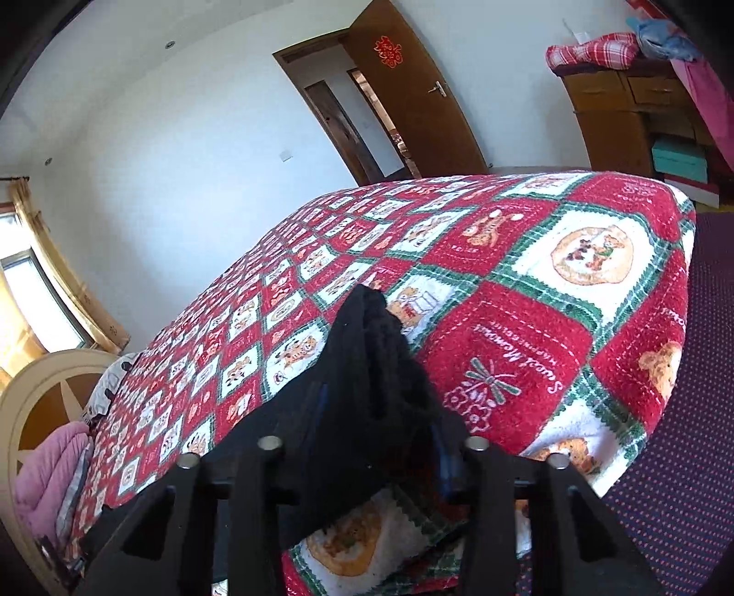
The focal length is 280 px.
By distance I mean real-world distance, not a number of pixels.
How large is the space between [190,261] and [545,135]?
9.756ft

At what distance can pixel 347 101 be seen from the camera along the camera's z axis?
3308mm

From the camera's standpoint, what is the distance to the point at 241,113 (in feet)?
5.923

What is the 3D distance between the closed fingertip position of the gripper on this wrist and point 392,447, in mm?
38

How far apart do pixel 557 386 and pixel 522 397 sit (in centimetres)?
1.6

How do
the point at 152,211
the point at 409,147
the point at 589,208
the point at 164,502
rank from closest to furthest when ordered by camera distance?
the point at 164,502 → the point at 589,208 → the point at 152,211 → the point at 409,147

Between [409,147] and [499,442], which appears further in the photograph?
[409,147]

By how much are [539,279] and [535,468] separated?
9.5cm

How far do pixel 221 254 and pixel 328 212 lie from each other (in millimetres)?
1740

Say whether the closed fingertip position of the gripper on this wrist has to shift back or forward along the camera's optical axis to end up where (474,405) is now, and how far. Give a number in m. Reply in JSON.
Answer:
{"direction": "back", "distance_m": 0.023}

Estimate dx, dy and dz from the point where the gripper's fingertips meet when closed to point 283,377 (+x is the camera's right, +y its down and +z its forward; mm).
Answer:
(-86, 23, 133)

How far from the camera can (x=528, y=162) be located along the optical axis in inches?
66.22

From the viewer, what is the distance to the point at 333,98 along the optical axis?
3.199 meters

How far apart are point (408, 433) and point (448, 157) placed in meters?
2.800

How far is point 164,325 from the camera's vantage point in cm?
213.7

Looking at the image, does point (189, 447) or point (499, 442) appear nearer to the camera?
point (499, 442)

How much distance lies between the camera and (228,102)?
5.600 ft

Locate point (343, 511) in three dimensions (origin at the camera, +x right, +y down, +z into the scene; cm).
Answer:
(-1.2, 8.8, 10.4)

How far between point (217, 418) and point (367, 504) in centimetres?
27.2

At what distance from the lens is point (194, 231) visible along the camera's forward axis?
202.3cm

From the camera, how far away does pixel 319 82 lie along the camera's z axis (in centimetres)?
301.8

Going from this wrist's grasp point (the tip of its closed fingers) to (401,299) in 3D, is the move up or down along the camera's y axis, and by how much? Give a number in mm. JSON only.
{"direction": "up", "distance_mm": 49}

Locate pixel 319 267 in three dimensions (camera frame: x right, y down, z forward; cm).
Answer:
(-10.0, -9.4, 54.1)

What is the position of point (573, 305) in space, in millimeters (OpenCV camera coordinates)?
(92, -5, 104)

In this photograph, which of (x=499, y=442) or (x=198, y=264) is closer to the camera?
(x=499, y=442)

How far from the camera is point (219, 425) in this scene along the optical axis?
28.3cm

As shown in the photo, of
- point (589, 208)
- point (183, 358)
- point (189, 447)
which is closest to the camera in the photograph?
point (589, 208)
